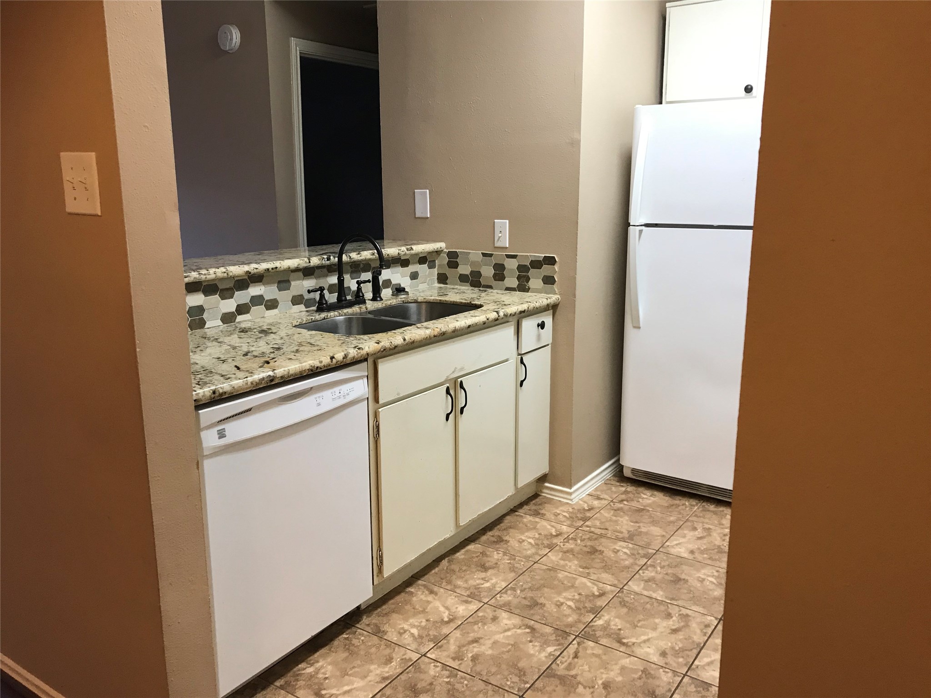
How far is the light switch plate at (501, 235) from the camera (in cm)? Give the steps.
Endpoints: (501, 220), (501, 247)
True size: about 11.8 cm
Size in pixels = 247 - 220 = 27 px
Focal length: about 750 px
Depth = focal length * true size / size in pixels = 750 * 11.8 / 27 = 327.8 cm
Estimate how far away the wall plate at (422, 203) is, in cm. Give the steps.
Endpoints: (421, 189), (422, 218)
True size: about 13.3 cm
Size in pixels = sqrt((422 - 421)^2 + (218 - 189)^2) = 29 px
Depth = focal length * true size / size in pixels = 750 * 13.3 / 29 = 344.0 cm
